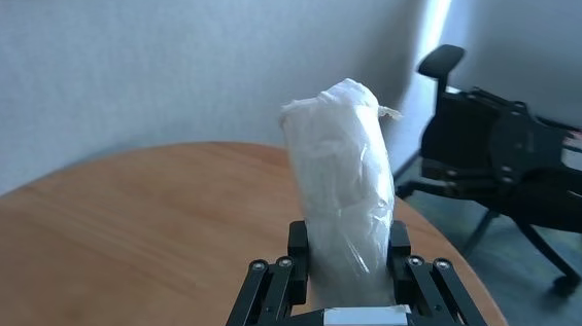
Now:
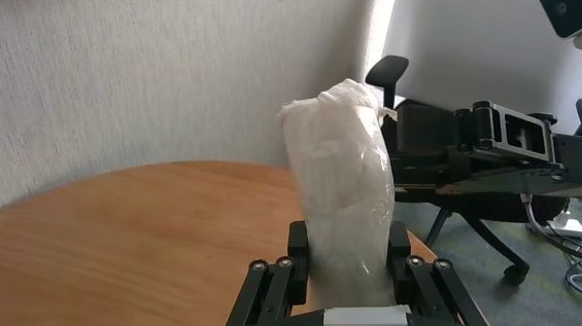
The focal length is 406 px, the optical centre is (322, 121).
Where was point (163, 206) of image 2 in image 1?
[195, 184]
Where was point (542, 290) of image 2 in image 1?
out of view
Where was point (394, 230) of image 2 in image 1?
moved
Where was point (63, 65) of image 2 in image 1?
[111, 41]
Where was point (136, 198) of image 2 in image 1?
[171, 175]
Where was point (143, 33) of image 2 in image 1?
[189, 13]
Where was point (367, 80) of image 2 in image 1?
[419, 70]
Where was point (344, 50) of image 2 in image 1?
[397, 37]
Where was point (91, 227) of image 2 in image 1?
[127, 199]
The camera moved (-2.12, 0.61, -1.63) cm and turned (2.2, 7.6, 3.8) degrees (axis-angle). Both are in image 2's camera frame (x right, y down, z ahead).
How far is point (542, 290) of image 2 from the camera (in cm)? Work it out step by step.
In image 1: out of view, so can't triangulate
Estimated depth ≈ 135.6 cm
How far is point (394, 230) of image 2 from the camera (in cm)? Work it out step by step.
In image 1: it moved, so can't triangulate
Estimated depth ≈ 16.7 cm
